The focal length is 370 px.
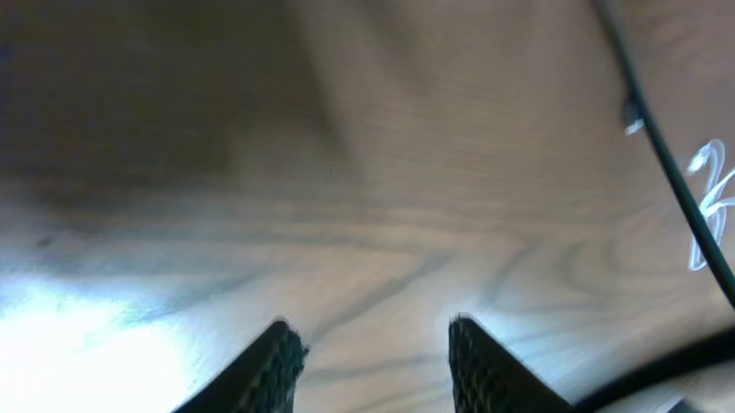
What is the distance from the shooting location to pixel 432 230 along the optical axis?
0.209 m

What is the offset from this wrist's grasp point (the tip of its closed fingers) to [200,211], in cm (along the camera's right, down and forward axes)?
(-6.2, -3.2, 4.1)

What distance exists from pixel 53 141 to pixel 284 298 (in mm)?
97

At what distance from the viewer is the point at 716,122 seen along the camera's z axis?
1.587ft

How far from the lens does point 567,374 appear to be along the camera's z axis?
1.108 feet

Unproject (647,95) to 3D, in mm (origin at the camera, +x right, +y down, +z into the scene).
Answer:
(263, -106, 350)

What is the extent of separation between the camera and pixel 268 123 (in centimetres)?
14.6

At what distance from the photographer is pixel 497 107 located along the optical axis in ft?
0.740

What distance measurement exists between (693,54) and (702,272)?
34.0cm

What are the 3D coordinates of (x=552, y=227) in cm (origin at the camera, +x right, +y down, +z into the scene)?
(14.0, 1.6, 28.4)

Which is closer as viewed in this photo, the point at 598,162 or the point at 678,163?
the point at 598,162

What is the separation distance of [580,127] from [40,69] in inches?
12.39

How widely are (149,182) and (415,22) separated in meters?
0.138

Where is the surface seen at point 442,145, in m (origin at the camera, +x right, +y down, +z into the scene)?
(0.039, -0.034, 0.204)

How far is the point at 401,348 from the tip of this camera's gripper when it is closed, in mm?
123

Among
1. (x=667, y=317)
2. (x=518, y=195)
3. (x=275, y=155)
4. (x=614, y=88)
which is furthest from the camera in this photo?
(x=667, y=317)

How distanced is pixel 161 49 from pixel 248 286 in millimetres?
91

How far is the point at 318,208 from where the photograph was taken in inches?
6.50

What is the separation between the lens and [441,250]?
0.707ft

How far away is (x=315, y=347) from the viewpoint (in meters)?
0.174

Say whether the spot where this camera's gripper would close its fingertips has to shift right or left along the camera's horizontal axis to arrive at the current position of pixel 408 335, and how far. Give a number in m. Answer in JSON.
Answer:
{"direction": "right", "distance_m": 0.022}

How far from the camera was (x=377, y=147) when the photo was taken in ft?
0.587

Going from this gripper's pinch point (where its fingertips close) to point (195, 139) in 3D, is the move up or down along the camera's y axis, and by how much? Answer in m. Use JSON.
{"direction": "up", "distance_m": 0.058}

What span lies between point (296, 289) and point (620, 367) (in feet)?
1.408

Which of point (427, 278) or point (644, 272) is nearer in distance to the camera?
point (427, 278)

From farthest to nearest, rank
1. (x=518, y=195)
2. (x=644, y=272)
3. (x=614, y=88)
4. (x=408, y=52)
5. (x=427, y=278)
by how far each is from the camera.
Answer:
(x=644, y=272)
(x=614, y=88)
(x=518, y=195)
(x=427, y=278)
(x=408, y=52)

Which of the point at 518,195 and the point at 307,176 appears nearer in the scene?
the point at 307,176
